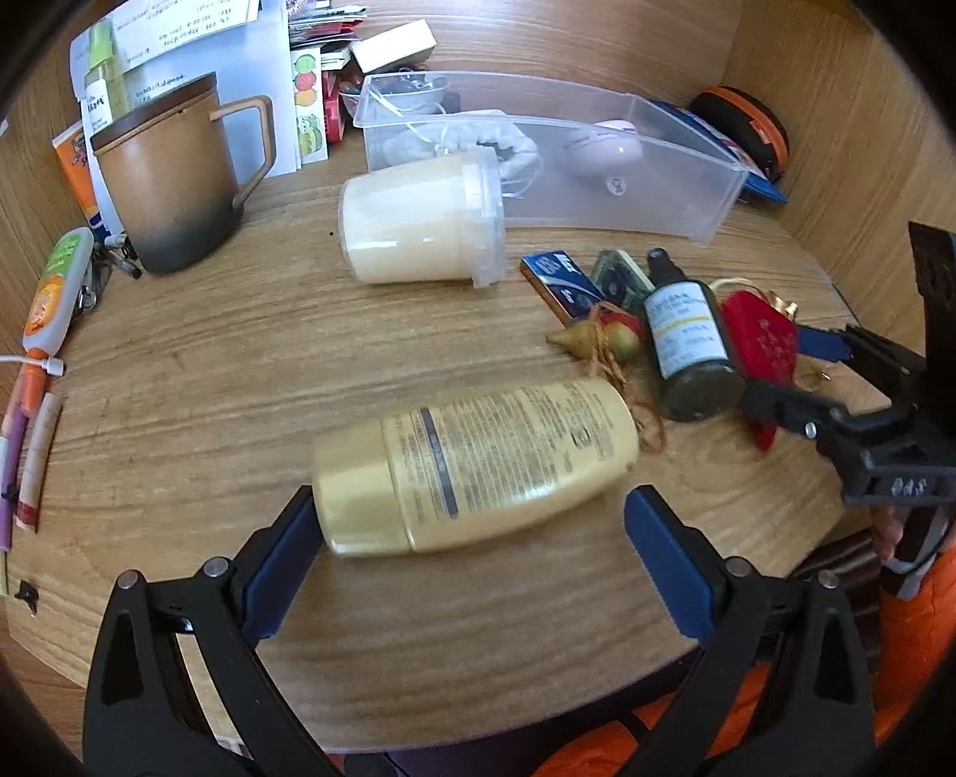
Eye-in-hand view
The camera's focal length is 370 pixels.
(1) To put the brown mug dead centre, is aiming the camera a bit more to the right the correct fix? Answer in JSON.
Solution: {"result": "no"}
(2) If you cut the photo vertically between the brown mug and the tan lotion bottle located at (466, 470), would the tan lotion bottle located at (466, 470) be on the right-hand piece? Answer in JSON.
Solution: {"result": "yes"}
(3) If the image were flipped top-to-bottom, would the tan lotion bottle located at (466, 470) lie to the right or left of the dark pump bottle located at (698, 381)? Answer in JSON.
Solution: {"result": "left"}
